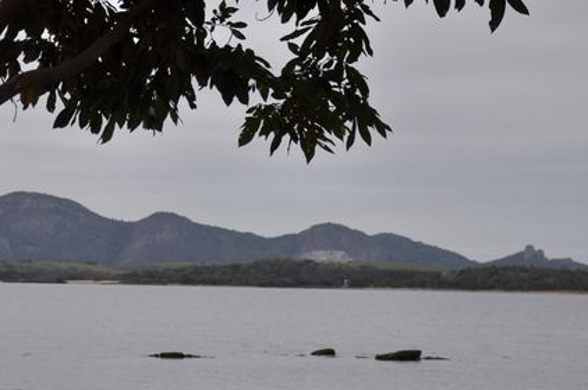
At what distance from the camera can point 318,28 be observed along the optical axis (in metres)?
6.04

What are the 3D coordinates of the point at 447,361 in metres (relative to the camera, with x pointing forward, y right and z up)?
(78.15, 11.37, -12.30)

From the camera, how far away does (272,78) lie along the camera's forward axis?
6.37 meters

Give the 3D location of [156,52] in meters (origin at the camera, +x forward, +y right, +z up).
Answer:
(6.62, -0.85, 0.88)

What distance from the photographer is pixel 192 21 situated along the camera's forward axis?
5949 millimetres

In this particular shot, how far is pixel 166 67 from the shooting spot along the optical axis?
680 centimetres

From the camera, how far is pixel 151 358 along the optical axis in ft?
242

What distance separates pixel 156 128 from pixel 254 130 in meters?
0.63

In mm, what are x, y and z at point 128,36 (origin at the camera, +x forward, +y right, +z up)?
(6810, -1052, 1006)

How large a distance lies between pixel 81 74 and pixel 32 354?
73.0m

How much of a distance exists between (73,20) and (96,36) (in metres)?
0.23

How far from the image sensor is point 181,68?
609 cm

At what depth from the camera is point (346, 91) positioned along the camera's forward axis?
6670 millimetres

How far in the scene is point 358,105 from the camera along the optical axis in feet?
21.5

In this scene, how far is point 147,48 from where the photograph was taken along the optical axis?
259 inches
